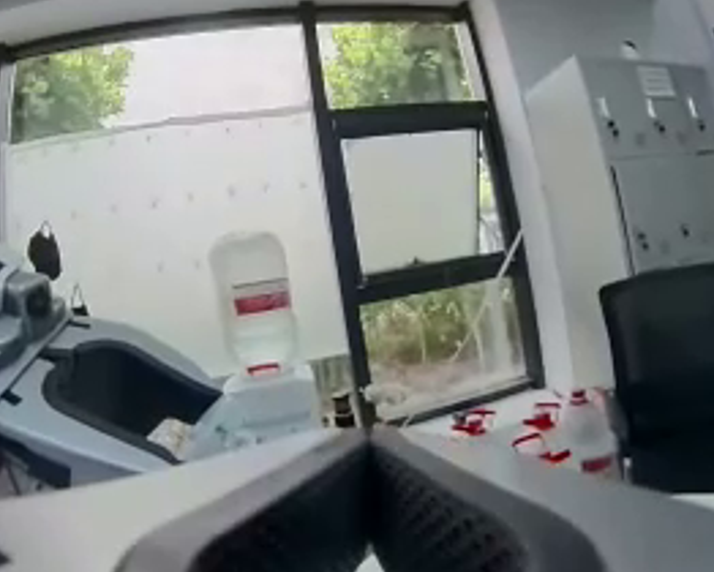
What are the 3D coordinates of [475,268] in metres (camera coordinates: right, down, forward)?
(0.615, -0.084, 2.076)

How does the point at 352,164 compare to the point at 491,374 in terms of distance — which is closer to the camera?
the point at 352,164

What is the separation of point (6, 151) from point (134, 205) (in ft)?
2.580

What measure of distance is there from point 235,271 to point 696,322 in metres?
1.506

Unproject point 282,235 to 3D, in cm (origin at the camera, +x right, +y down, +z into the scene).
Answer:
(-36.0, -23.7, 193.5)

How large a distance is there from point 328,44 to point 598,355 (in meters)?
2.017

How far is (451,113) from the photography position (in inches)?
79.01

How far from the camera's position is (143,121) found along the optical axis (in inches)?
70.70

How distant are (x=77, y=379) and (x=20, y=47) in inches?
100.07

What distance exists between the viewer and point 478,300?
213.2cm

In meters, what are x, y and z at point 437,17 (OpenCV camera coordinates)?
(0.460, -1.528, 2.009)

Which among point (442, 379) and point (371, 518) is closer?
point (371, 518)

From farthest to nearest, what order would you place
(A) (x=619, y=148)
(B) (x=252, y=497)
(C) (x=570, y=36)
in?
(C) (x=570, y=36) > (A) (x=619, y=148) > (B) (x=252, y=497)

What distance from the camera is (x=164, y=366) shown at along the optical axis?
23.3 cm

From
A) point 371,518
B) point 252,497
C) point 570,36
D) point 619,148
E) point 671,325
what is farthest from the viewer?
point 570,36

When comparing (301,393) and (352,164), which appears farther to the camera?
(352,164)

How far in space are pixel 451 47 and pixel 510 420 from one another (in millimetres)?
1993

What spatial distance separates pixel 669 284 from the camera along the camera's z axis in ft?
3.805

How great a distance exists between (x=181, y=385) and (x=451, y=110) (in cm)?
211.6

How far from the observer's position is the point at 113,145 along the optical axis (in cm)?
177.0

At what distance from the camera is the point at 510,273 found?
210.6 cm

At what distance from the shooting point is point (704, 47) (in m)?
2.075

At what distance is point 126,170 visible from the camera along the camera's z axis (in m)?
1.790
